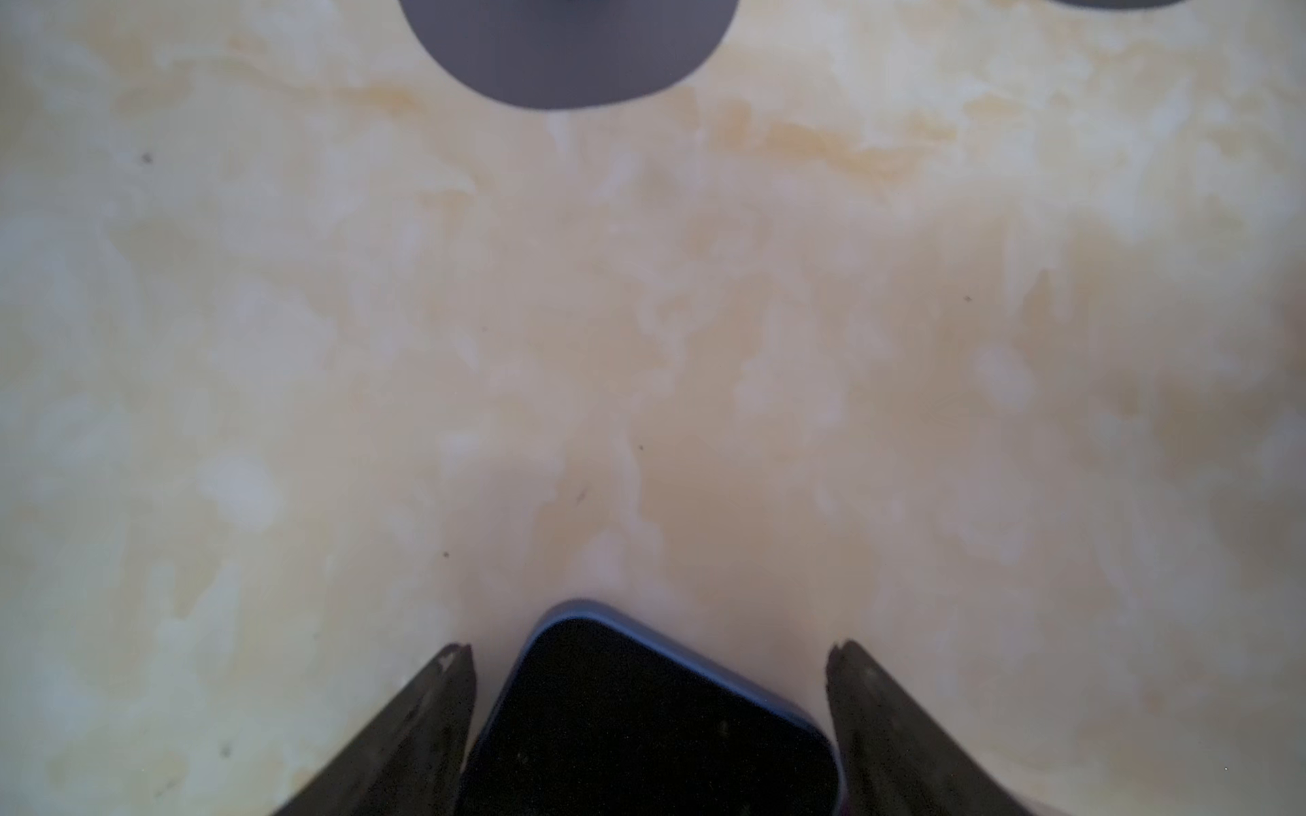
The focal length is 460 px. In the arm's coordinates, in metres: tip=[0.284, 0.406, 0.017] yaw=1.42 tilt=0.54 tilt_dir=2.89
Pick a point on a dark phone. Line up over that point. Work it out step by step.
Dark phone: at (623, 726)
Where the gripper would land: (643, 666)
Gap right in the image ≈ -0.004 m
Gap up in the image ≈ -0.011 m
Image right, in the arm's axes = (cos(yaw), sin(yaw)) = (cos(1.42), sin(1.42)) = (0.150, 0.989)
Image up, in the arm's axes = (-sin(yaw), cos(yaw)) = (-0.989, 0.150)
Move = gap right × image right + gap up × image up = -0.004 × (0.150, 0.989) + (-0.011) × (-0.989, 0.150) = (0.010, -0.006) m
Target = tip + move = (0.284, 0.406) + (0.010, -0.006) = (0.294, 0.400) m
Distance to move = √(0.010² + (-0.006)²) = 0.012 m
Lined up already (within 0.02 m)? 0.012 < 0.02, so yes
